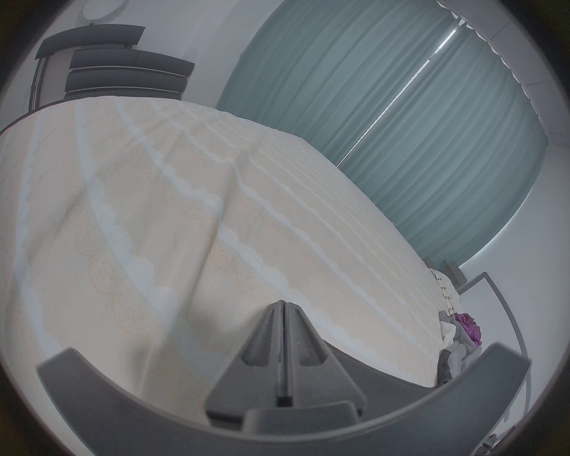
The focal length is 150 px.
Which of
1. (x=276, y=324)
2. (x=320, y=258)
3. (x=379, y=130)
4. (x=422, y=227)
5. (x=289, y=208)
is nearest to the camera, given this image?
(x=276, y=324)

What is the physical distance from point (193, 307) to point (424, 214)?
5.510 feet

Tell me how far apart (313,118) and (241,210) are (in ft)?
4.716

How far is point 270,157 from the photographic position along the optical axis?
318 mm

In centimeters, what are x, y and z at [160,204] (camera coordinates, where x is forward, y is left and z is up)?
(10.4, 10.0, 1.9)

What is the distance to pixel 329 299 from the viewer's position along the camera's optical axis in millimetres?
145

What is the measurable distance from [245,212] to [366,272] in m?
0.208

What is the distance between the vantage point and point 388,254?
0.377 meters

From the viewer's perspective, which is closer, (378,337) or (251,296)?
(251,296)

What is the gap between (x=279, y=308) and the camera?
85mm

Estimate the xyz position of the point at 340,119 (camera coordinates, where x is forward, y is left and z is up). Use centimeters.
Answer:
(109.9, -48.2, 92.7)

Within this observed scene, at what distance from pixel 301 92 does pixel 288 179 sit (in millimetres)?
1438

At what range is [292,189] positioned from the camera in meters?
0.262

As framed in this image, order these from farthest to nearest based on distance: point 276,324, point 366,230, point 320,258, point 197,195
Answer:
point 366,230, point 320,258, point 197,195, point 276,324

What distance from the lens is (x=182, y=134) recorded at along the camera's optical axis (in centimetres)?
18.6

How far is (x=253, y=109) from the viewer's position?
138.1 centimetres

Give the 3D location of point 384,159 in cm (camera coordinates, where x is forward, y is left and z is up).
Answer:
(108.3, -83.1, 56.9)

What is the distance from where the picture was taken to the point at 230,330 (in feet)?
0.265

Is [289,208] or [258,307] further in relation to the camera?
[289,208]

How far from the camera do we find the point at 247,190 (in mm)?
185

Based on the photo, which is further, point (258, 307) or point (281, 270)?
point (281, 270)

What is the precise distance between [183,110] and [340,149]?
4.117ft

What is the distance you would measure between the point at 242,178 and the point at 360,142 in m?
1.319
